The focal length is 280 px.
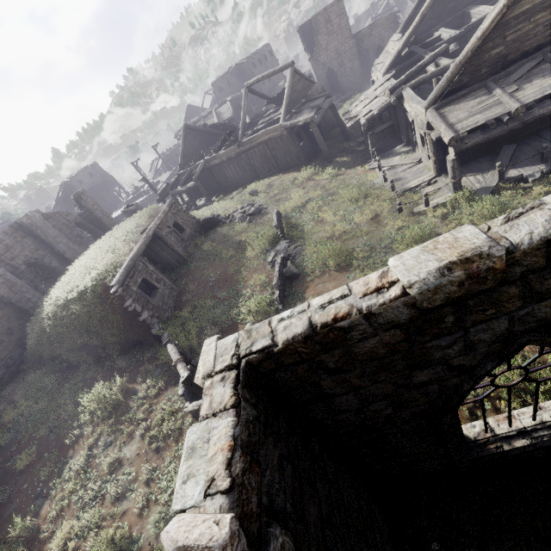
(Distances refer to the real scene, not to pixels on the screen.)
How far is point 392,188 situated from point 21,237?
21.6 meters

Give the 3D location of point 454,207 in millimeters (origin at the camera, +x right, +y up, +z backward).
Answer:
(7731, 2962, -11922)

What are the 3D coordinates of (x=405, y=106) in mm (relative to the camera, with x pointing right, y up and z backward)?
(7268, 9489, -15453)

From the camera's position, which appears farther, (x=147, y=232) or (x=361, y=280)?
(x=147, y=232)

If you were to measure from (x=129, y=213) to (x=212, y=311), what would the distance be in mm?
20561

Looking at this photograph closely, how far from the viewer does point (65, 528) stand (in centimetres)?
717

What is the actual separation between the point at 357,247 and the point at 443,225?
3481mm

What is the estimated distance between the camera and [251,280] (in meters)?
12.9

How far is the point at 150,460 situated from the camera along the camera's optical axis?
8008 mm

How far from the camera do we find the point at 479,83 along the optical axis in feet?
38.1

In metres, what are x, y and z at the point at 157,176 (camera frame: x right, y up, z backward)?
(-27.77, 23.12, -64.62)

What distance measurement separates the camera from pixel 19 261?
52.0 ft

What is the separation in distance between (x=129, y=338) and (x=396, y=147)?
742 inches

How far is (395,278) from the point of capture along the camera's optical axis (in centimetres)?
241

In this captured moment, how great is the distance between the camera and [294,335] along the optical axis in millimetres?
2547

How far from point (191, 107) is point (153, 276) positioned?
2930 inches

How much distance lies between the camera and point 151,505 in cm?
702

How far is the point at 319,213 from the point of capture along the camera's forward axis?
1560 cm

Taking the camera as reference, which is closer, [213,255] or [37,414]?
[37,414]

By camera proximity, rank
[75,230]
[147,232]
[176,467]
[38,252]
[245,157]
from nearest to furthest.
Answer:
1. [176,467]
2. [147,232]
3. [38,252]
4. [75,230]
5. [245,157]

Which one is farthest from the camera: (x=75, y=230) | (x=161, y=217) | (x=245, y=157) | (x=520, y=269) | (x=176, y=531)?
(x=245, y=157)

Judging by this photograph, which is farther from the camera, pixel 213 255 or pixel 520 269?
pixel 213 255

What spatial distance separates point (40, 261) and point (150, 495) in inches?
639
